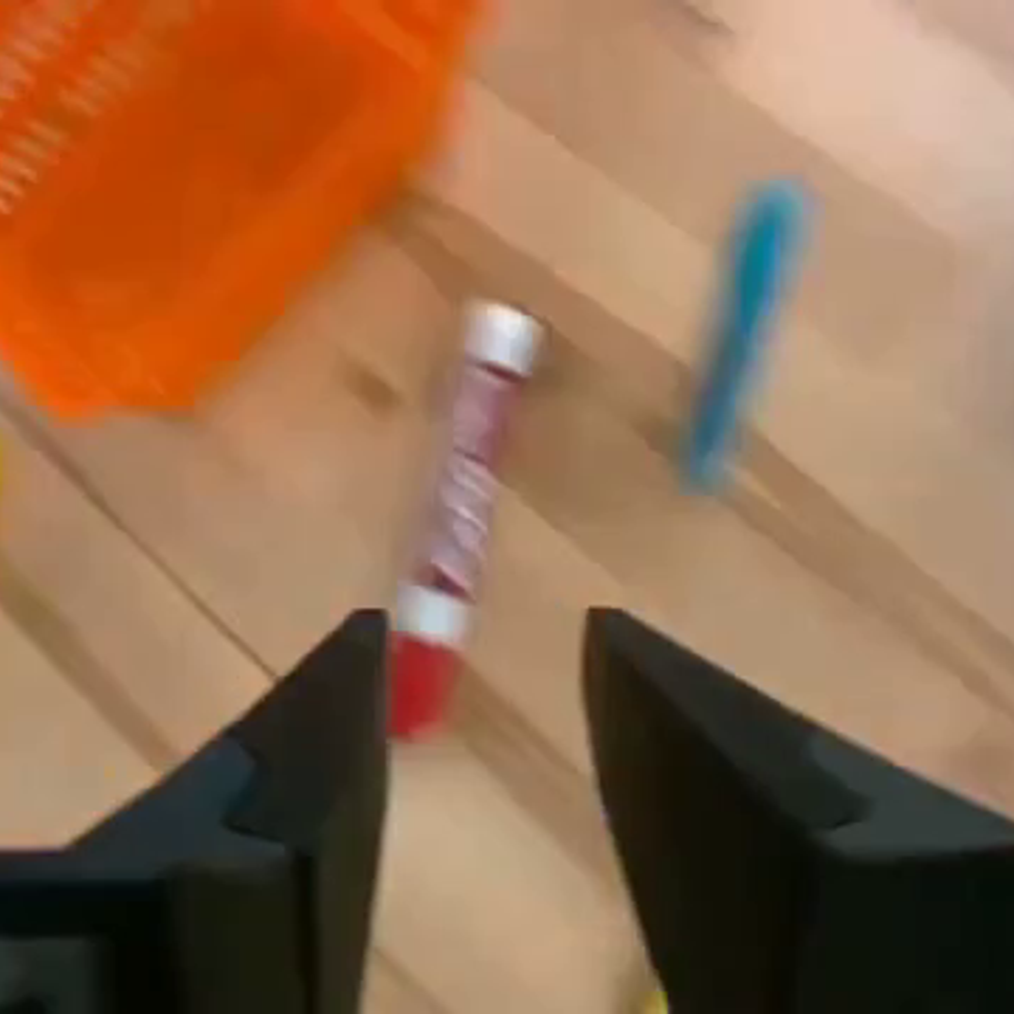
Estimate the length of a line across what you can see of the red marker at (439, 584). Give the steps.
Actual span ≈ 12.2 cm
Edges: (402, 736), (509, 307)
Span in the image = √((509 − 402)² + (736 − 307)²) = 442 px
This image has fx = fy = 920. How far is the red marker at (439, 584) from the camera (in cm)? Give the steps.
Depth = focal length × actual span ÷ span in the image = 920 × 12.2 ÷ 442 = 25.4 cm
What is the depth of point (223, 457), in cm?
28.0
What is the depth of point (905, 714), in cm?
24.8
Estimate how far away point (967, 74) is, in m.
0.265
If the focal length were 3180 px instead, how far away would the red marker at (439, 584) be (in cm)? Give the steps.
Depth = focal length × actual span ÷ span in the image = 3180 × 12.2 ÷ 442 = 87.8 cm
